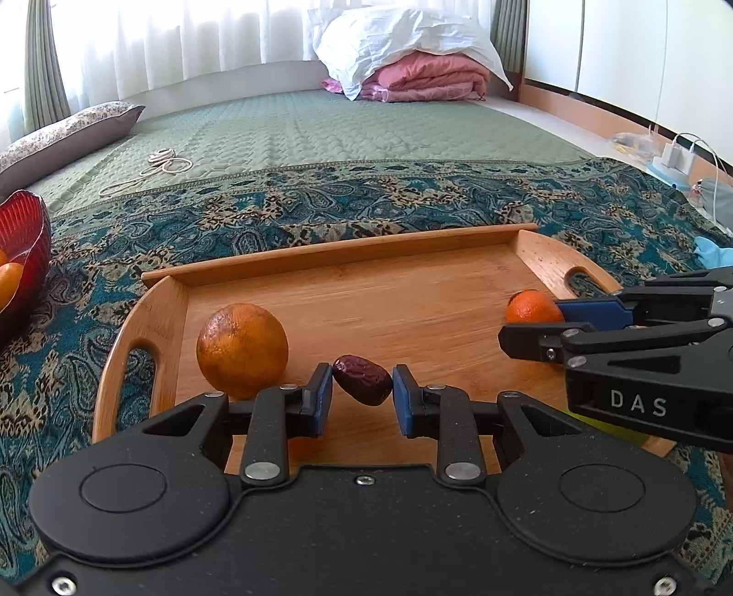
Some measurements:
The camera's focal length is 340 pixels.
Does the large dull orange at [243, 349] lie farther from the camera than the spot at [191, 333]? no
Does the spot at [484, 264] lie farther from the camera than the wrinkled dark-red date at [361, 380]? yes
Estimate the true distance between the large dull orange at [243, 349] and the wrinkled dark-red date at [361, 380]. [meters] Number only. 0.062
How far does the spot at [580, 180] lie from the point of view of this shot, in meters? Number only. 0.529
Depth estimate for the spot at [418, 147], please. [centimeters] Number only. 60.9
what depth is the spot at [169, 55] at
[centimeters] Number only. 102.6
